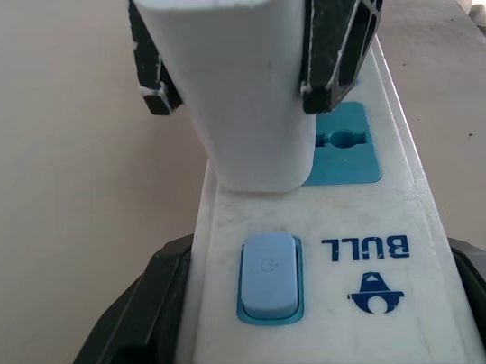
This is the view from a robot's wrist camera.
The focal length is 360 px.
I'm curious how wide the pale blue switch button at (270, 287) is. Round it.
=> 1 centimeter
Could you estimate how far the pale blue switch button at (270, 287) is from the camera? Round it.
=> 7 centimeters
